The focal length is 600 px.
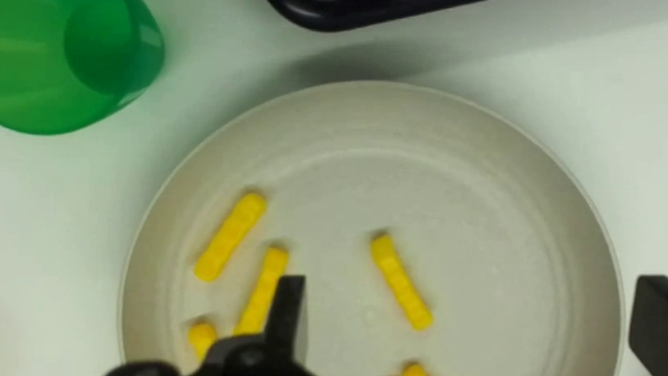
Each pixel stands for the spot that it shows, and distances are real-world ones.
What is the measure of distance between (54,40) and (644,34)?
0.29 m

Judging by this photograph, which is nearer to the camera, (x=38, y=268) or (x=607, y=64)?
(x=607, y=64)

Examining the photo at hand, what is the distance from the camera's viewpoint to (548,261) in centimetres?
31.0

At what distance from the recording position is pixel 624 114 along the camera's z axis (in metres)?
0.30

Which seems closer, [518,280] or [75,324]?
[518,280]

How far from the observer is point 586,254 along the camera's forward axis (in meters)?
0.29

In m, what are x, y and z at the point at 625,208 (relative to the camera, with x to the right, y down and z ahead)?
(0.154, 0.011, 0.313)

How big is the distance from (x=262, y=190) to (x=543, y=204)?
14.3cm

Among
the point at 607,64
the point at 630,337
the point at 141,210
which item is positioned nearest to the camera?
the point at 630,337

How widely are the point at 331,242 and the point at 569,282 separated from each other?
12.5 cm

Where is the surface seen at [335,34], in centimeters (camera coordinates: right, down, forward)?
(0.1, -7.7, 30.6)

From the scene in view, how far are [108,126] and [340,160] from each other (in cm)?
12.2

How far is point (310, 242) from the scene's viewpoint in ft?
1.04

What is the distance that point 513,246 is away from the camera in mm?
312

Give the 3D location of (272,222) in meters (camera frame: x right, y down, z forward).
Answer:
(-0.032, 0.018, 0.315)

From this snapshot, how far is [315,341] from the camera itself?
326 mm

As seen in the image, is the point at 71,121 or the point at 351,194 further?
the point at 351,194

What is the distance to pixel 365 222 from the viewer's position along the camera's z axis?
0.31 m

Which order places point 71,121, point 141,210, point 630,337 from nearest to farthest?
1. point 630,337
2. point 71,121
3. point 141,210

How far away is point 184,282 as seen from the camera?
320 millimetres

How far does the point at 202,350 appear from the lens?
0.32 m

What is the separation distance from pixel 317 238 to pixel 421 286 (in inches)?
2.42

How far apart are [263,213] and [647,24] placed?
0.701 ft
